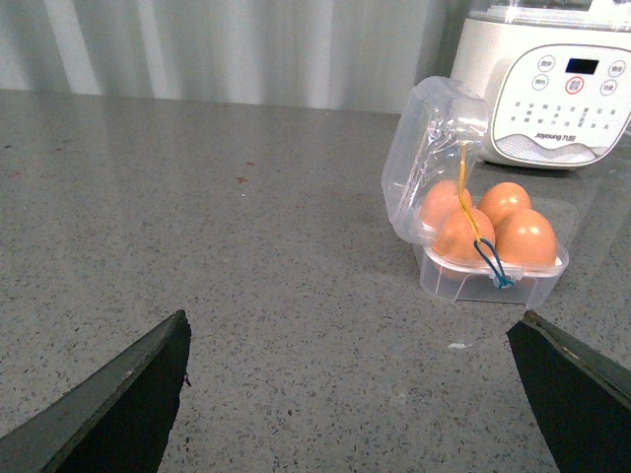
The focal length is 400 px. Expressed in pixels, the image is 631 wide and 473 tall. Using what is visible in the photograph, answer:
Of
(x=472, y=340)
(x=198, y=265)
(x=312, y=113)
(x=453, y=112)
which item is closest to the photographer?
(x=453, y=112)

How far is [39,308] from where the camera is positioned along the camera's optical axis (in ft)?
0.841

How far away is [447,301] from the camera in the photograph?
27.9 cm

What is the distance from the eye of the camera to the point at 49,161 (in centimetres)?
46.9

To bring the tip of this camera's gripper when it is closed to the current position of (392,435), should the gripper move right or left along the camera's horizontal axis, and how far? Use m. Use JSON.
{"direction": "right", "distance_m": 0.029}

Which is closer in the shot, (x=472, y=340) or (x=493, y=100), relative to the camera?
(x=472, y=340)

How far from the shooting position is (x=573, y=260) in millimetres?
335

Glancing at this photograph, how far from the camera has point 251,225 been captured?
36.2 cm

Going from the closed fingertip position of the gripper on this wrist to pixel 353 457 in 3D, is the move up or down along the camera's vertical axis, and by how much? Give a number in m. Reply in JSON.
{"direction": "down", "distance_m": 0.077}

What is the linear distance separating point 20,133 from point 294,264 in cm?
49.5

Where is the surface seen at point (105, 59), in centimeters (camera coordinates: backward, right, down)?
(-70.4, -37.9, -33.0)

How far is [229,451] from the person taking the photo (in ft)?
0.587

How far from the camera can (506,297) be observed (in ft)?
0.894

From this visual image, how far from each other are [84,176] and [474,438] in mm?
448

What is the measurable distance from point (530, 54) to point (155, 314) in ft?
1.469

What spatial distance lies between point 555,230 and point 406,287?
7.85 inches

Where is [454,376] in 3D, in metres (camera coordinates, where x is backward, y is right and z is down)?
(-0.221, 0.078, 0.076)

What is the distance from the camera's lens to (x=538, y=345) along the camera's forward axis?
0.293ft

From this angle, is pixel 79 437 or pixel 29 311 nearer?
pixel 79 437

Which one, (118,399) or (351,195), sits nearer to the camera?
(118,399)

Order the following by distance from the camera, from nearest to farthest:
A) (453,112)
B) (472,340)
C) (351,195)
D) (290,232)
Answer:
(453,112)
(472,340)
(290,232)
(351,195)

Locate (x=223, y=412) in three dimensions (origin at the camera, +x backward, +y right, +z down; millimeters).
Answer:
(-196, -46, 85)

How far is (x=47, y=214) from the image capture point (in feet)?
1.187

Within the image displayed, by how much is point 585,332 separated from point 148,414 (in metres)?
0.276

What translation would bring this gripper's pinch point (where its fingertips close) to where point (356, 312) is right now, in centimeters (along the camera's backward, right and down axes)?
(-16.3, 1.9, 2.6)

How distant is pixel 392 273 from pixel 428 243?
0.045 m

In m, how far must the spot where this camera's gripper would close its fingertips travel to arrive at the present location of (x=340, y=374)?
0.129
